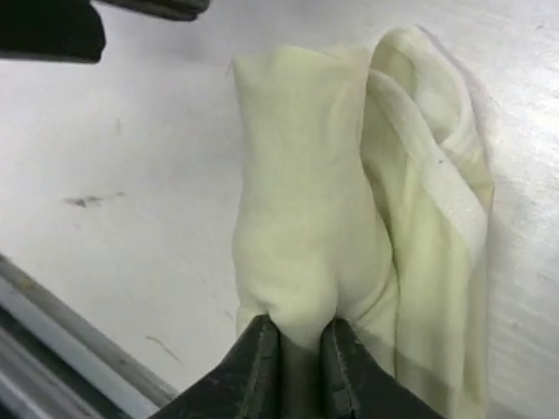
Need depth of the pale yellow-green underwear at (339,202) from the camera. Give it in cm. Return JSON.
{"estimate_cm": 13.2}

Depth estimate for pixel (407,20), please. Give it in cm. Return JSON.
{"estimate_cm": 15.9}

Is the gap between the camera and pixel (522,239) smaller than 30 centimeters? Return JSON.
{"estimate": true}

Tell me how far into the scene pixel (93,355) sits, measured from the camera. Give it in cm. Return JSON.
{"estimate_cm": 21.9}

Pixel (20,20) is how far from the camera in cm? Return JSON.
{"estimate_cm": 15.0}

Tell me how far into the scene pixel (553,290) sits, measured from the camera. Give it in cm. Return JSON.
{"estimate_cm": 13.5}

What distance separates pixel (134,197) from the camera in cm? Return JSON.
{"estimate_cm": 20.8}

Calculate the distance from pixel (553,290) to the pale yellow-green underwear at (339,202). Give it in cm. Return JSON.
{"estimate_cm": 5.4}

